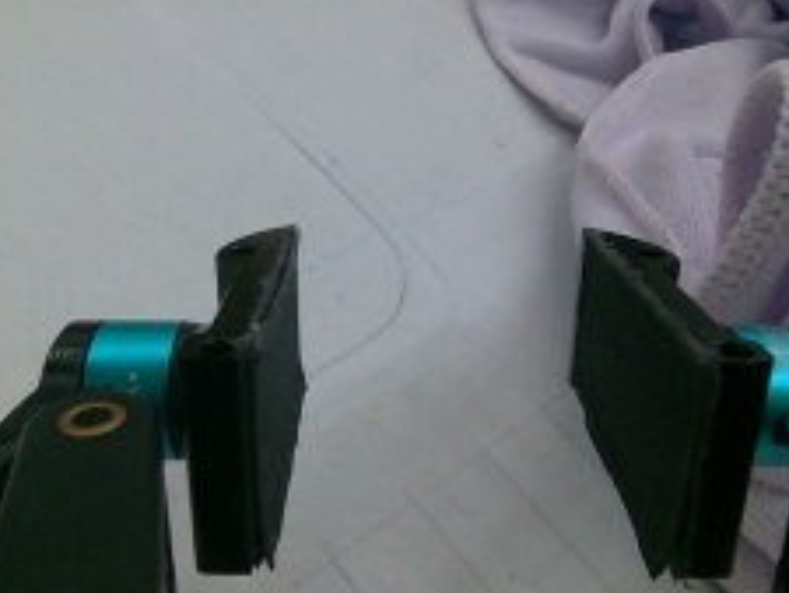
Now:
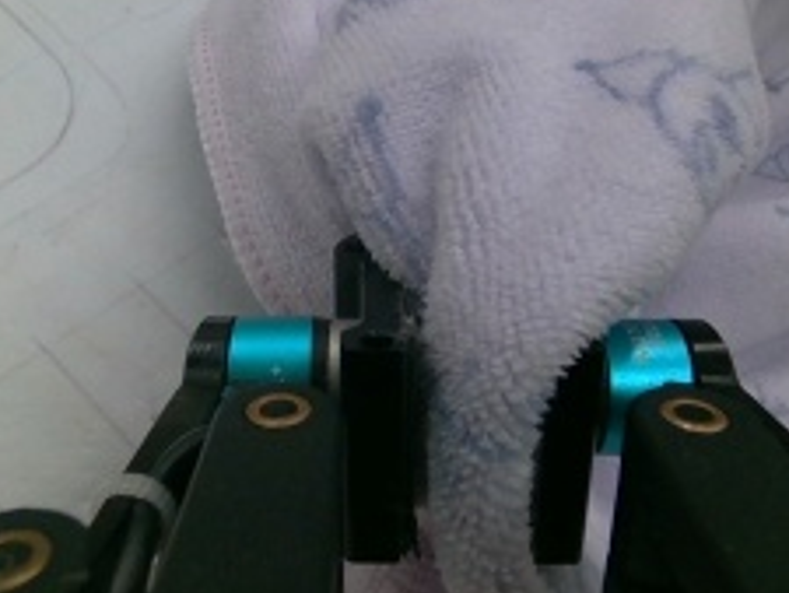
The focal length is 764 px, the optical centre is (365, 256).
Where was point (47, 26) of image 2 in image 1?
[374, 205]
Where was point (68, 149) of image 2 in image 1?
[406, 318]
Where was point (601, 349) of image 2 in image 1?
on the gripper
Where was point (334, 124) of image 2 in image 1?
hidden
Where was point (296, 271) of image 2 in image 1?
hidden
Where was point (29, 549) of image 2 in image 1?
on the gripper
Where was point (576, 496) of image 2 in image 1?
on the gripper
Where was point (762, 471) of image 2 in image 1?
on the gripper
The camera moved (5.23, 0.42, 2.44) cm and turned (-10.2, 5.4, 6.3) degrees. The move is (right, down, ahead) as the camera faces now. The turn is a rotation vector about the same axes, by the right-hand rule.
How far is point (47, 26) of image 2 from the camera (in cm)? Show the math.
In image 1: (374, 205)
Lens distortion: small
Without the rotation = (374, 205) rotated by (10.2, -5.4, -6.3) degrees = (288, 68)
Parallax in x = 288 - 47 = 241 px
Pixels from centre = 288 - 365 = -77 px
Depth = (focal length * move right - pixels from centre * move ahead) / parallax = (764 * 5.23 - (-77) * 2.44) / 241 = (3995.72 - (-187.88)) / 241 = 4183.6 / 241 = 17.4 cm
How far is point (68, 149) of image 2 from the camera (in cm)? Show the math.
In image 1: (406, 318)
Lens distortion: small
Without the rotation = (406, 318) rotated by (10.2, -5.4, -6.3) degrees = (333, 181)
Parallax in x = 333 - 68 = 265 px
Pixels from centre = 333 - 365 = -32 px
Depth = (focal length * move right - pixels from centre * move ahead) / parallax = (764 * 5.23 - (-32) * 2.44) / 265 = (3995.72 - (-78.08)) / 265 = 4073.8 / 265 = 15.4 cm
